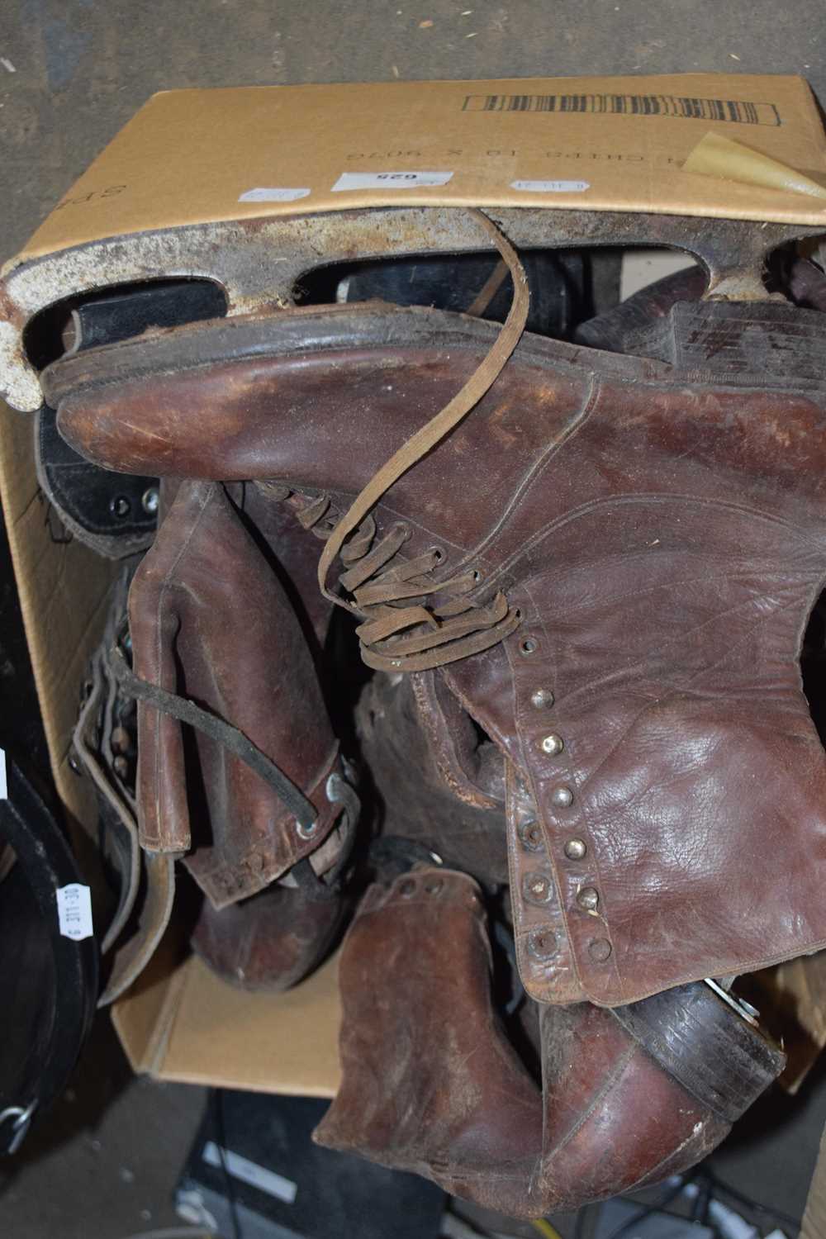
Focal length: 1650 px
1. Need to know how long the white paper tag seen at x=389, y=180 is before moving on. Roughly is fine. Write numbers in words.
four centimetres
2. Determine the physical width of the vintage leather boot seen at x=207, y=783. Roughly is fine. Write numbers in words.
eight centimetres
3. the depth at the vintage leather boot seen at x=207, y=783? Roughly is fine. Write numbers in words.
seventy-two centimetres
